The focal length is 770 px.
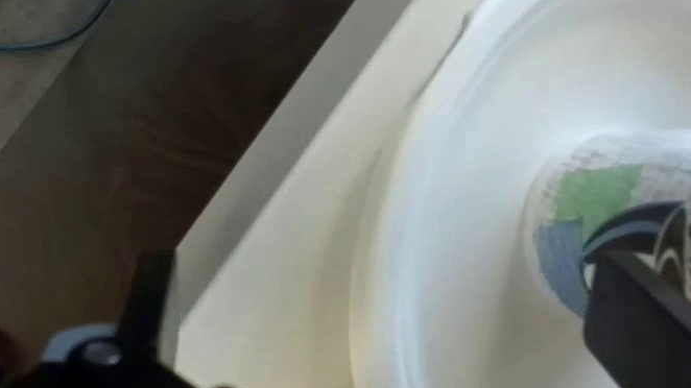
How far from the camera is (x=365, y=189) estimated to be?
0.224 metres

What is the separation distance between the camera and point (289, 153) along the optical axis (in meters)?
0.222

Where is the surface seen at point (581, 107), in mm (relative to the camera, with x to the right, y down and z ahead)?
(73, -27, 253)

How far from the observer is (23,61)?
94.4 centimetres

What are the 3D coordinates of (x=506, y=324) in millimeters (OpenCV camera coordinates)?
(50, 42, 253)

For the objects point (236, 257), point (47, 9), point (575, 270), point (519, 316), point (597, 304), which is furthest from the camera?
point (47, 9)

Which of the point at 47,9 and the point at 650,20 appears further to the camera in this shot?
the point at 47,9

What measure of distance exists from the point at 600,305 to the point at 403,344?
6.7cm

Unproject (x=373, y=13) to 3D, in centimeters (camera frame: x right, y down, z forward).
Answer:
(0.8, -5.5, 23.7)

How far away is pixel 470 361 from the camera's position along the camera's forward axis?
0.815 ft

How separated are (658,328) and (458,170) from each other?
0.322 feet

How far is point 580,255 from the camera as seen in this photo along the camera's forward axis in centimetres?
23.0

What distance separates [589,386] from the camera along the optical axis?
0.273 metres

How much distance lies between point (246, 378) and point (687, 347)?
121 millimetres

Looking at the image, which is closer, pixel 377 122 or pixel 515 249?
pixel 377 122

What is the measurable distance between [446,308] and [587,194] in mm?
52

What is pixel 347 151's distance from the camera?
22.0 centimetres

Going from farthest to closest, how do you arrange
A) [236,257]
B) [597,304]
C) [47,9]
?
[47,9], [236,257], [597,304]

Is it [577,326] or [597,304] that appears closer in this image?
[597,304]

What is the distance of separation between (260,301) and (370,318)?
3.1 centimetres

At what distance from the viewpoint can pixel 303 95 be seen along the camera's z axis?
0.238 m

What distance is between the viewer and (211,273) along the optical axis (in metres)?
0.212

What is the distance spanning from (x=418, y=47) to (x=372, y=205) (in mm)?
50
